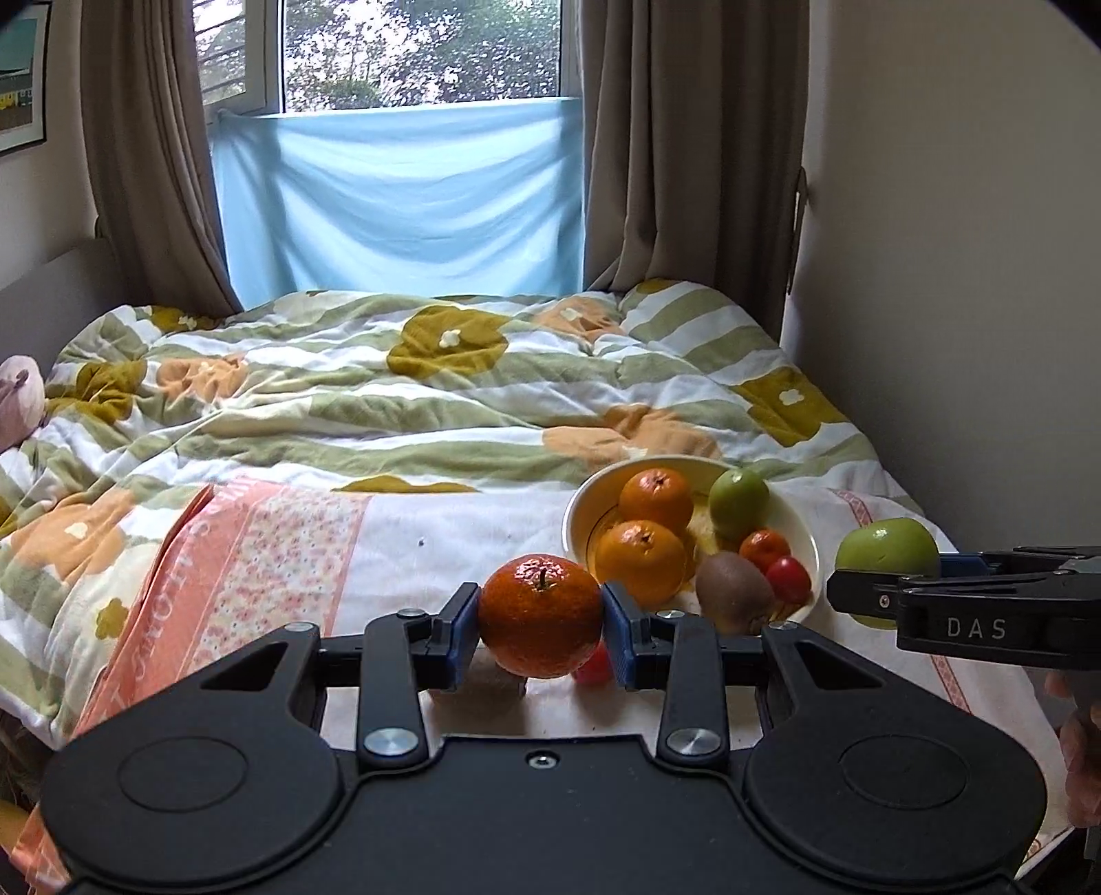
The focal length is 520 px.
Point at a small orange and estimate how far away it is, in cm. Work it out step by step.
Position in the image: (659, 495)
Edge pixels: (624, 487), (693, 506)
Span in pixels = sqrt((693 - 624)^2 + (506 - 487)^2) = 72 px
True span ≈ 5.7 cm
Depth = focal length * true span / span in pixels = 520 * 5.7 / 72 = 41.2 cm
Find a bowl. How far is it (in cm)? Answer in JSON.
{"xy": [590, 511], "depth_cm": 40.7}
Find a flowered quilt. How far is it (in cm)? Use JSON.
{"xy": [311, 390], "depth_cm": 93.0}
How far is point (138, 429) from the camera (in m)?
0.82
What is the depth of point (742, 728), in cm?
26.8
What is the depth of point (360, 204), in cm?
133.8
